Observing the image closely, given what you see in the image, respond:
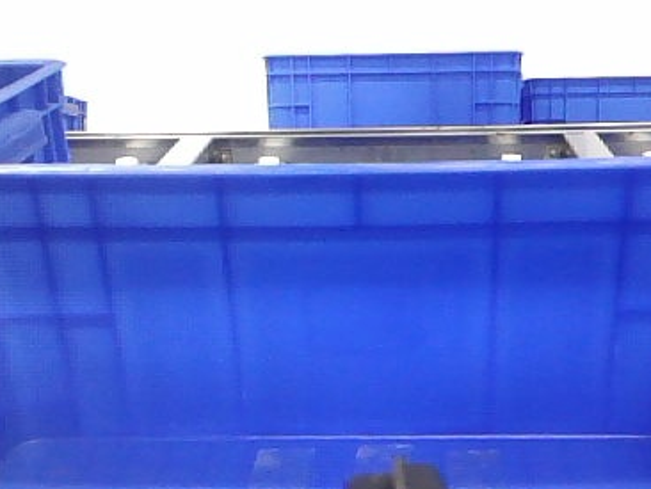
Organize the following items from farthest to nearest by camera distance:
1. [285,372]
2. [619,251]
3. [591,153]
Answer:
[591,153] → [285,372] → [619,251]

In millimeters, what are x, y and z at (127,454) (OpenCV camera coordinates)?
(-110, 117, 491)

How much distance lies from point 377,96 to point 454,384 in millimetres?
1104

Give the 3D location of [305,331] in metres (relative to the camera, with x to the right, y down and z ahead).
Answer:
(-0.011, 0.047, 0.469)

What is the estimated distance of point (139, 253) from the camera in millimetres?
463

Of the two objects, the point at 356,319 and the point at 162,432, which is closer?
the point at 356,319

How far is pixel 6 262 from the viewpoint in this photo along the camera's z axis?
47.1 centimetres

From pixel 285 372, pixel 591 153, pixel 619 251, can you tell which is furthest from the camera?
pixel 591 153

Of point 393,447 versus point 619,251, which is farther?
point 393,447

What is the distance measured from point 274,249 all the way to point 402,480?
0.351 metres

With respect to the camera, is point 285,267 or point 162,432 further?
point 162,432

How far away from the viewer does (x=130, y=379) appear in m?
0.490

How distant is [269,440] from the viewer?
49.4 centimetres

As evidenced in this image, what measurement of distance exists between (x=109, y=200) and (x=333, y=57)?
1.116 meters

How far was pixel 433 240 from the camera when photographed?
1.463 feet

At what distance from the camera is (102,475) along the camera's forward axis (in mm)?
475

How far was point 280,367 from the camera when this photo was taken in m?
0.479

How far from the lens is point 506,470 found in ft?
1.510

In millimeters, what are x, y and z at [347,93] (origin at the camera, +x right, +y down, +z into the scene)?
(39, -260, 1529)

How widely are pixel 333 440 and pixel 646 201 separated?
21.3 centimetres

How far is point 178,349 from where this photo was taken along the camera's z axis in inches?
18.90

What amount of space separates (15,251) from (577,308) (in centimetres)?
29.5

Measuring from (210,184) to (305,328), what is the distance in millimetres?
91
